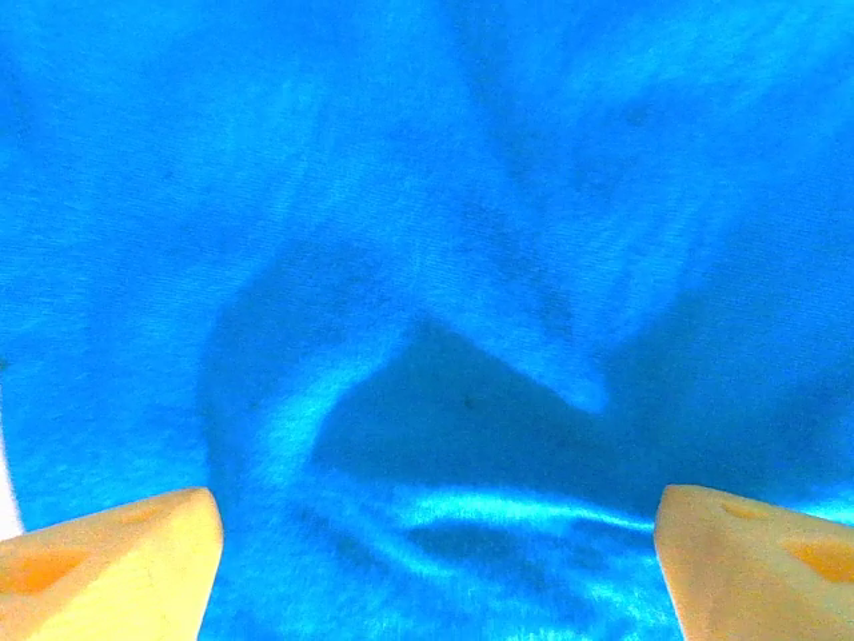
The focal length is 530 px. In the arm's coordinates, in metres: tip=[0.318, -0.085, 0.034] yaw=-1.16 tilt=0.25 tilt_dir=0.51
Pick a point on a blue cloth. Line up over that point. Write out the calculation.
Blue cloth: at (434, 279)
Where the gripper would land: (437, 478)
Error right in the image ≈ 0.000 m
Error up in the image ≈ 0.040 m
Image right, in the arm's axes = (cos(yaw), sin(yaw)) = (cos(-1.16), sin(-1.16)) = (0.399, -0.917)
Image up, in the arm's axes = (-sin(yaw), cos(yaw)) = (0.917, 0.399)
Move = error right * image right + error up * image up = 0.000 * (0.399, -0.917) + 0.040 * (0.917, 0.399) = (0.037, 0.016) m
Target = tip + move = (0.318, -0.085) + (0.037, 0.016) = (0.355, -0.069) m
Length of the move = sqrt(0.037^2 + 0.016^2) = 0.040 m
Lined up before moving (within 0.02 m)? 0.040 >= 0.02, so no
